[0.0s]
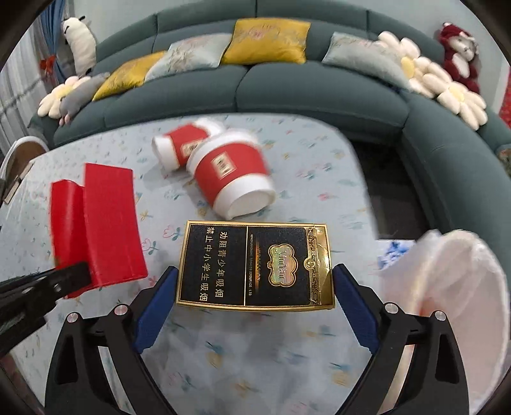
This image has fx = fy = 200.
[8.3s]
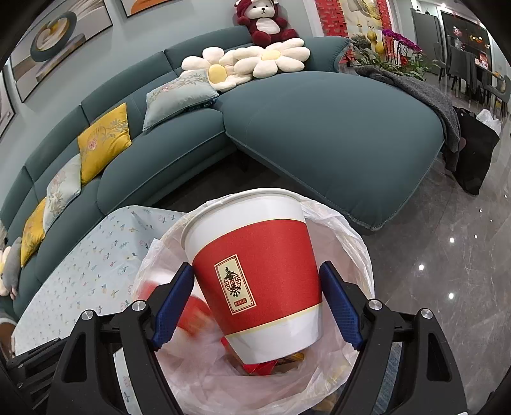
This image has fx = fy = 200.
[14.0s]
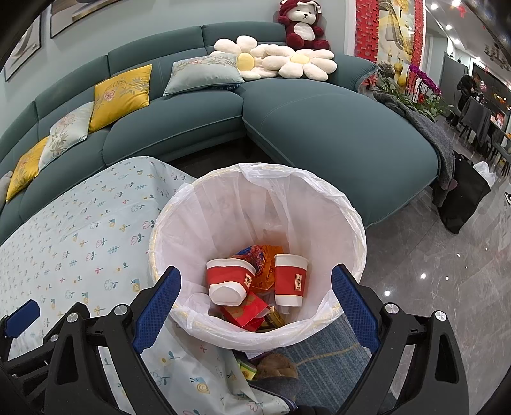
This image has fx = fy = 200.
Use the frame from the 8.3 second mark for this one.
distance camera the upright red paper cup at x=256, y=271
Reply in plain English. Roughly 89 mm.
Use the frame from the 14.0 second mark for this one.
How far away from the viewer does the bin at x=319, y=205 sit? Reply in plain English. About 270 mm.
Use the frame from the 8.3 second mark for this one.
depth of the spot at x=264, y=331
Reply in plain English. The camera is 78 mm from the spot at x=264, y=331.
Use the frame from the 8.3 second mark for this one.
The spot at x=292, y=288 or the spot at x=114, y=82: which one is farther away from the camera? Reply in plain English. The spot at x=114, y=82 is further.
